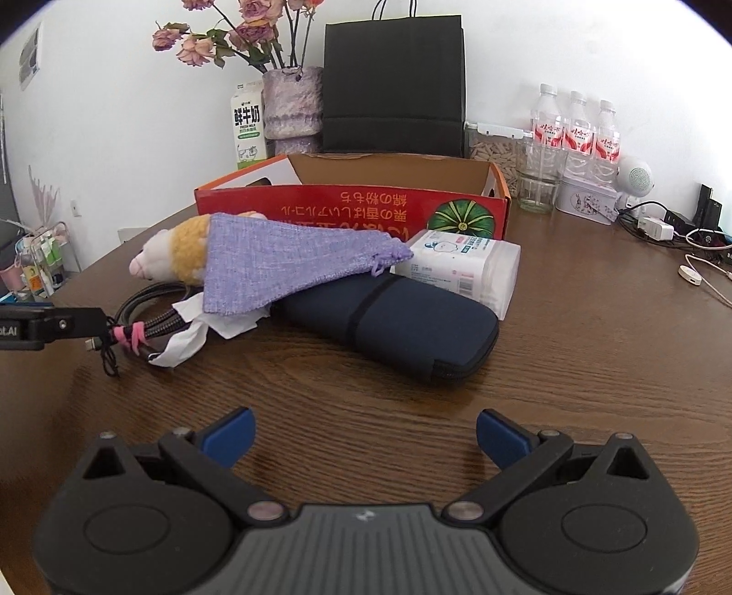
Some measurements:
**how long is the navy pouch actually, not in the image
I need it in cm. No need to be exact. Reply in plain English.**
12 cm end to end.

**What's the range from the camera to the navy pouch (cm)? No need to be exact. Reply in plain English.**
Roughly 19 cm.

